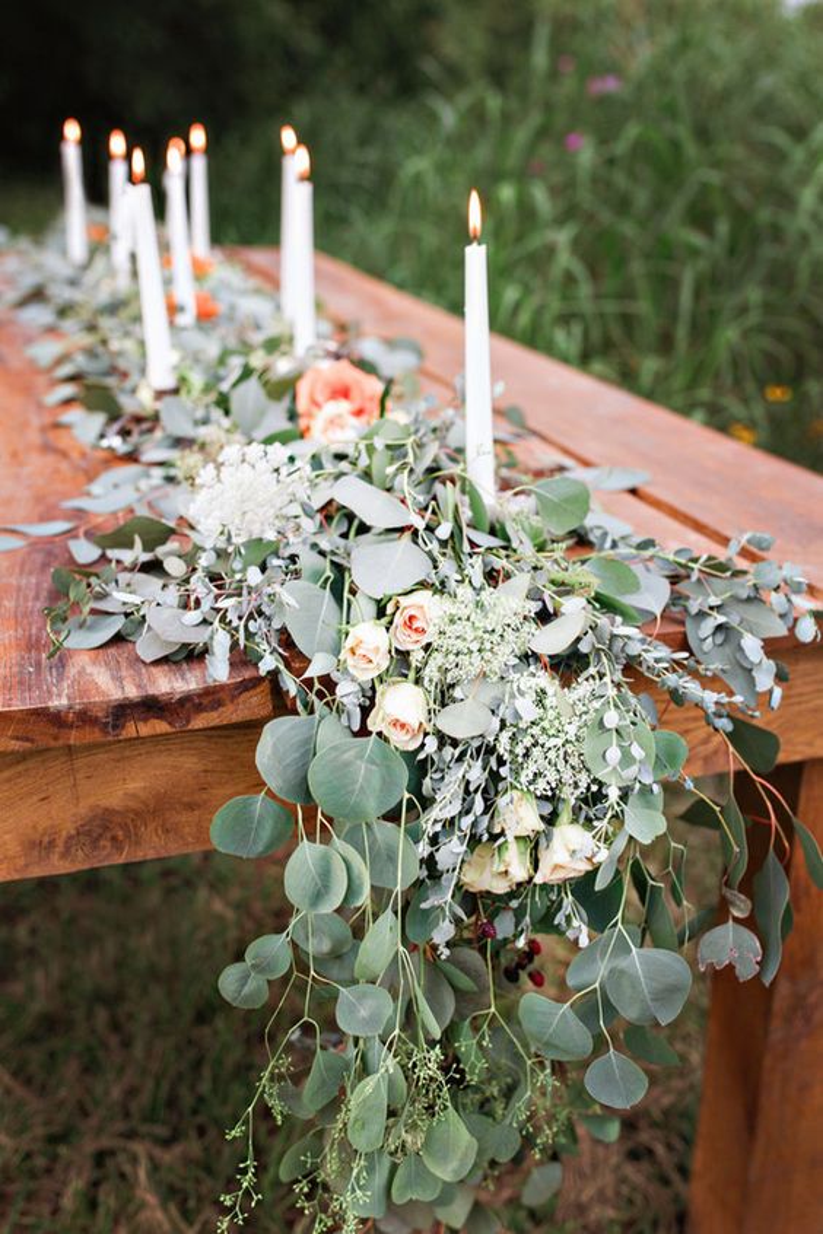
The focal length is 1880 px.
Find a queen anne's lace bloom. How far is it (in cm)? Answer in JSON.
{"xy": [550, 737], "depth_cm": 119.8}
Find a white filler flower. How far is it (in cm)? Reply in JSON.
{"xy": [250, 495], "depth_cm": 133.8}
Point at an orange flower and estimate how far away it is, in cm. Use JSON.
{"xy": [337, 393], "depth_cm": 160.4}
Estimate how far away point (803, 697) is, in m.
1.416
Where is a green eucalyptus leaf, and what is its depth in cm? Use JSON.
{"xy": [771, 913], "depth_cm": 132.3}
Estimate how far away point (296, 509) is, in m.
1.336
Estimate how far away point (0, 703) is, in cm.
119.9
